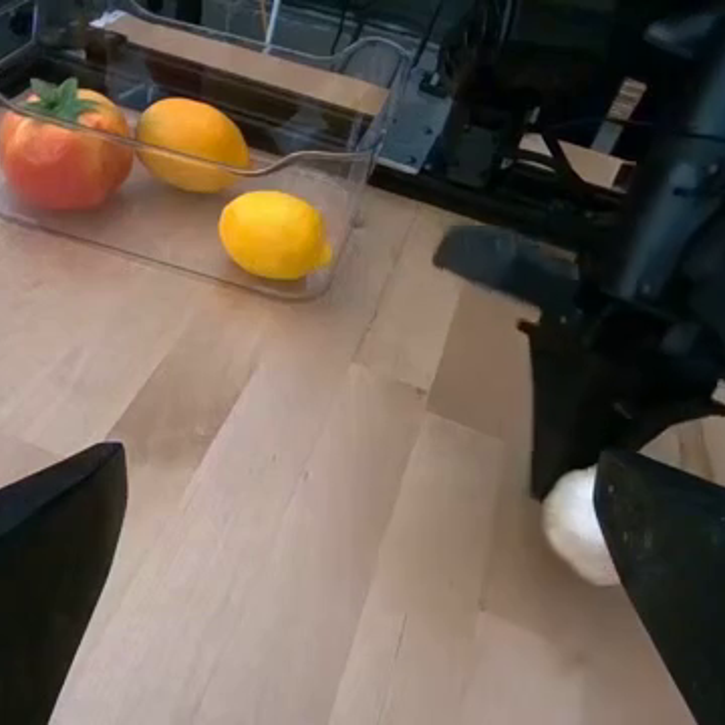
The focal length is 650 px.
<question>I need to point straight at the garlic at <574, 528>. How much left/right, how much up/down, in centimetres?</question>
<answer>10.8cm right / 9.8cm down</answer>
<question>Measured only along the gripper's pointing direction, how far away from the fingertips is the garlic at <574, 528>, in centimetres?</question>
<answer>13.3cm</answer>
